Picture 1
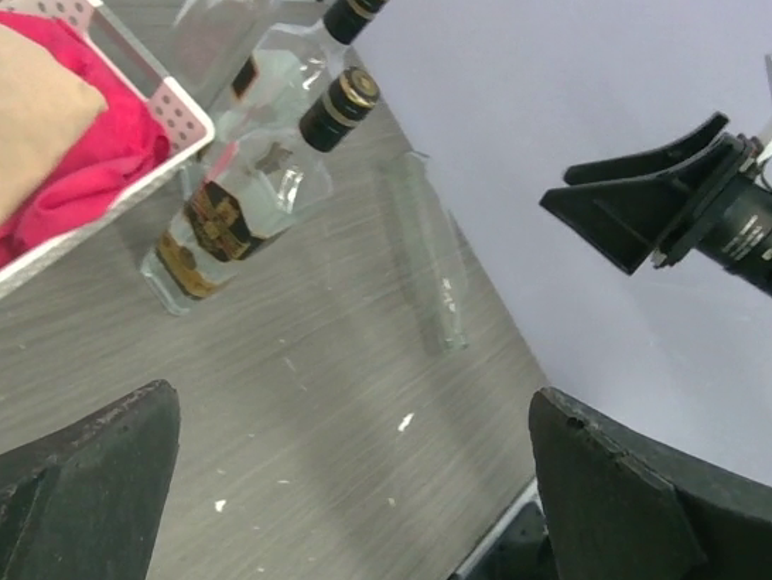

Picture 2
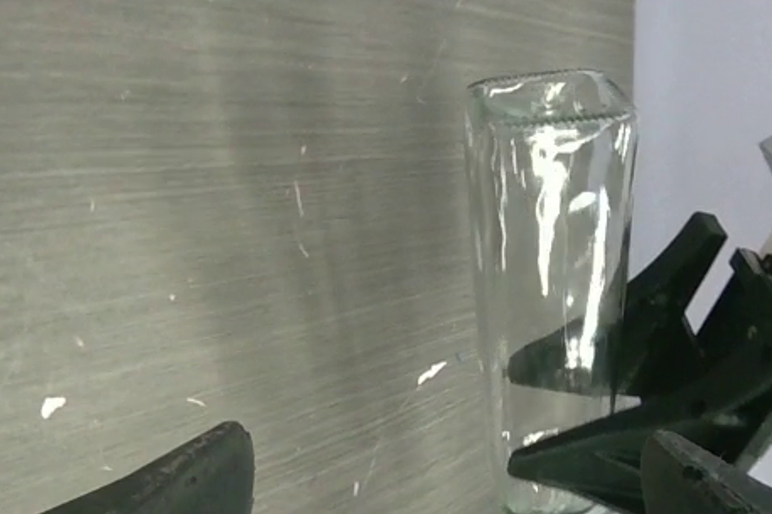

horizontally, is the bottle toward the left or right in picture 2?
right
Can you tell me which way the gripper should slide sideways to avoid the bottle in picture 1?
right
